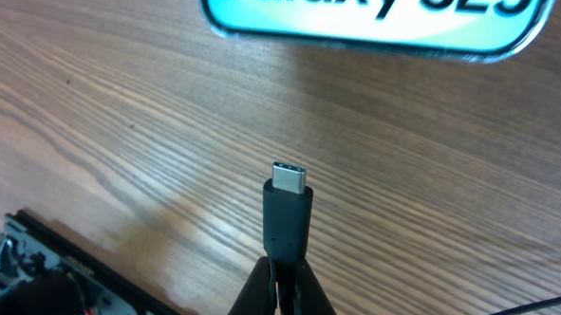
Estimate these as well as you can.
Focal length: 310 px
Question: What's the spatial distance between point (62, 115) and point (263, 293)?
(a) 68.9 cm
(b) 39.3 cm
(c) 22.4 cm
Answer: b

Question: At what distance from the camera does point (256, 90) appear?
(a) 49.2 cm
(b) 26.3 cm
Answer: b

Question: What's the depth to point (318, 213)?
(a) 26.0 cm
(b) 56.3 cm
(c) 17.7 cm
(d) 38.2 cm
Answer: a

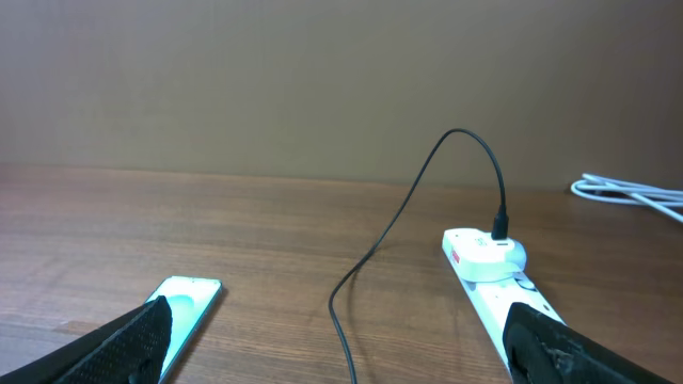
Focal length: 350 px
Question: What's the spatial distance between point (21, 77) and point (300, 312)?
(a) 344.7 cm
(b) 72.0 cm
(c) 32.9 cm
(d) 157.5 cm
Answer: b

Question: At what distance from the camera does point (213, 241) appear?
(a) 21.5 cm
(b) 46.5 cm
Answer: b

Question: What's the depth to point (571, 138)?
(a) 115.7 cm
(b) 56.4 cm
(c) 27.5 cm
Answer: b

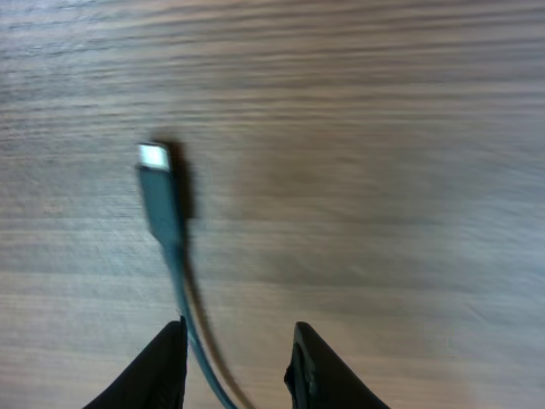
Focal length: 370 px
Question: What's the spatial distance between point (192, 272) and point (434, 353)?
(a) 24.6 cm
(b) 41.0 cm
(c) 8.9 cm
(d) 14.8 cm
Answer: c

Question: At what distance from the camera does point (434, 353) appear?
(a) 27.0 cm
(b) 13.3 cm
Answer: b

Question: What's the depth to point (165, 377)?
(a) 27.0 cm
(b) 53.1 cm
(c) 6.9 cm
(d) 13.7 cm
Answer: c

